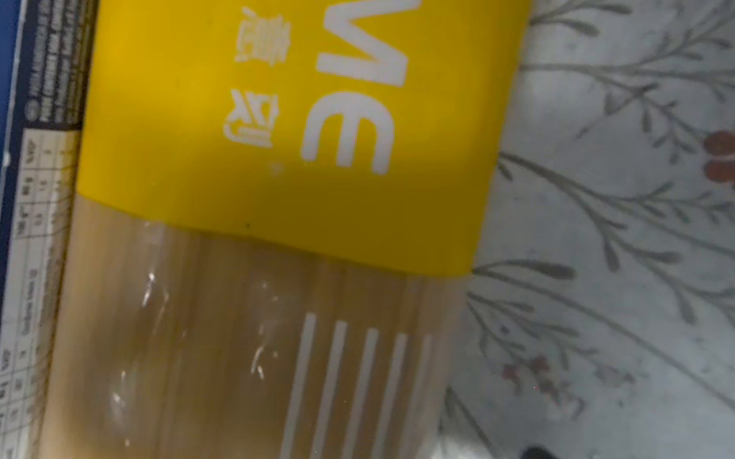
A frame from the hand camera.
How far is it from pixel x=24, y=159 over to pixel x=632, y=120 (cm)? Reply in plain English. Best guess: 12.1 centimetres.
How far is it from pixel x=717, y=91 over to pixel x=508, y=398 (cm)? Reply in plain English. Best guess: 7.2 centimetres.
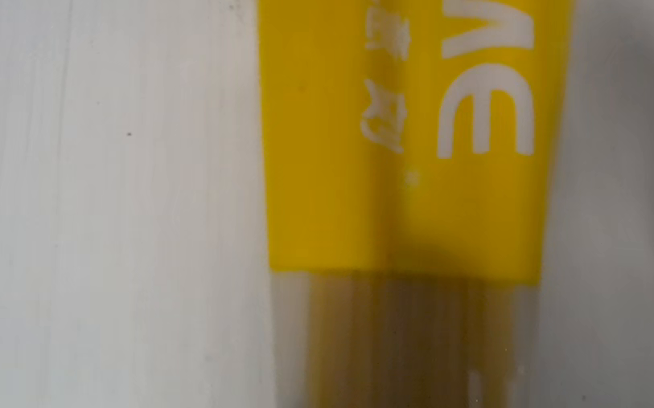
How far is it from pixel x=167, y=348 over to pixel x=590, y=188 (cm)? Reply in plain English. Best guess: 10.4 centimetres.
How far is it from pixel x=608, y=91 over to pixel x=95, y=242 (cm)? Reply in plain English. Best guess: 12.9 centimetres.
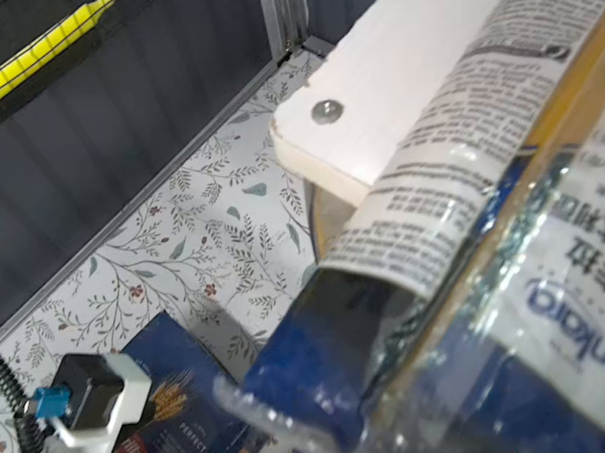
How far is it from pixel x=147, y=19 over to pixel x=326, y=361 (cm)? Reply in plain English. Best guess: 57.5 centimetres.
How far is it from pixel x=63, y=170 over to pixel x=180, y=396 (cm)? Reply in plain English. Best guess: 31.9 centimetres.
